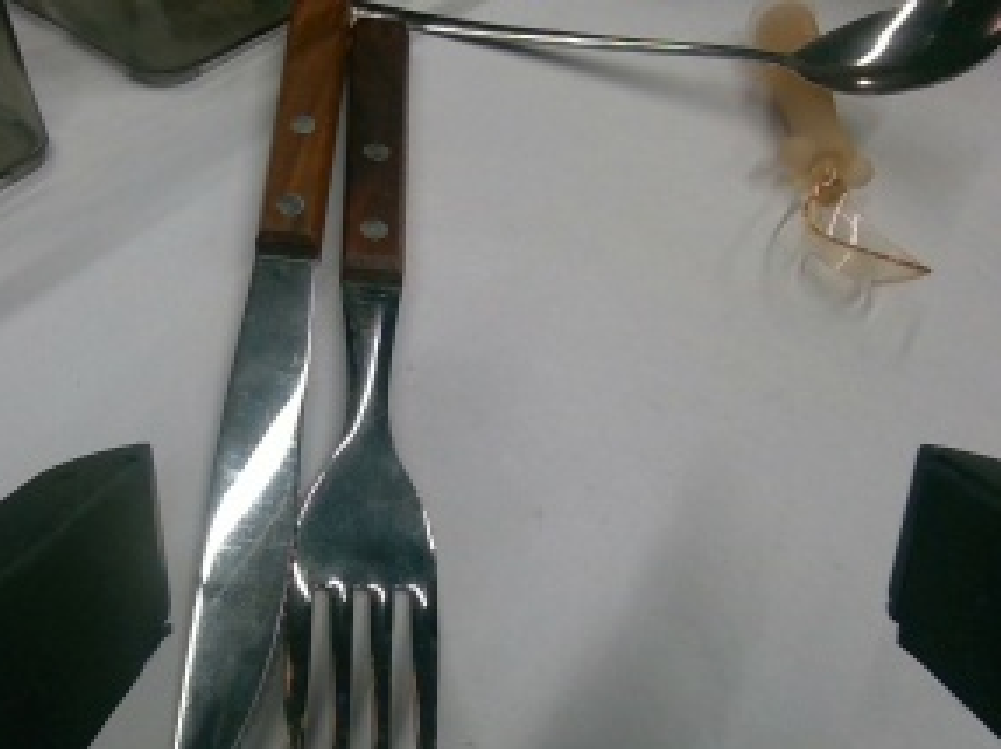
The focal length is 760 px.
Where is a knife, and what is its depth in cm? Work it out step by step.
Location: (253, 467)
Opposite edges: (225, 413), (297, 424)
Apparent span = √((297 − 225)² + (424 − 413)²) = 73 px
True span ≈ 1.3 cm
Depth = focal length × true span ÷ apparent span = 760 × 1.3 ÷ 73 = 13.5 cm
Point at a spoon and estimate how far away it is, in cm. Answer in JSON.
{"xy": [897, 50], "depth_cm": 19.8}
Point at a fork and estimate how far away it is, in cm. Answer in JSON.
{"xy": [362, 551], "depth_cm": 12.7}
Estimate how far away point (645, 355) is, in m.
0.17
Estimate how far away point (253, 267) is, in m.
0.16
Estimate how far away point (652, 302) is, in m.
0.17
